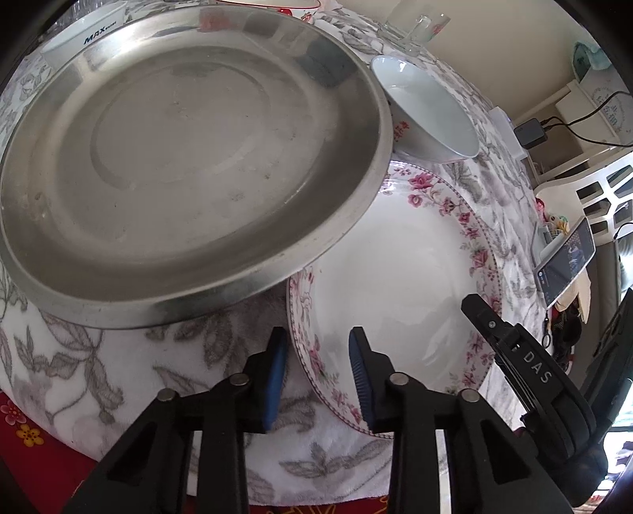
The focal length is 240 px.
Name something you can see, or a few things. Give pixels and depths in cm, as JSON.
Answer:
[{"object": "wide steel plate", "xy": [178, 157], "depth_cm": 9.9}]

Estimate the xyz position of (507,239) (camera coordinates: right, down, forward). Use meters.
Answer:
(0.237, -0.040, 0.228)

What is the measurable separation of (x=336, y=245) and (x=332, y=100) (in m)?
0.096

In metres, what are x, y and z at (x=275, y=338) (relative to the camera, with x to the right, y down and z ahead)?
(-0.018, 0.030, 0.107)

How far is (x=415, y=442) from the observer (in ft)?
0.154

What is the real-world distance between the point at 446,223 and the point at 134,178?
0.703 feet

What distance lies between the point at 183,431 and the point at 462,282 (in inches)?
8.22

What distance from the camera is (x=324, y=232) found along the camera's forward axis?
0.267ft

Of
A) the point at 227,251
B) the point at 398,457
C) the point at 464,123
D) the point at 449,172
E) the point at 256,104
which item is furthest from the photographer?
the point at 449,172

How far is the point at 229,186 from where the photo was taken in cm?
10.6

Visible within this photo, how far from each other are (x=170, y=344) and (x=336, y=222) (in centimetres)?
10.2

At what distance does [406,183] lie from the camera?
0.518 ft

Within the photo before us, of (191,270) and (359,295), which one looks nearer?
(191,270)

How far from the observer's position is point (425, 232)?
0.172 meters

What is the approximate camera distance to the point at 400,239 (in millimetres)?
163

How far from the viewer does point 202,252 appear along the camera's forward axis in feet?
0.315

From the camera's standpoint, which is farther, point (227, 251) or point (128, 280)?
point (227, 251)

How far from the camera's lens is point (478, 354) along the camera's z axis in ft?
0.509
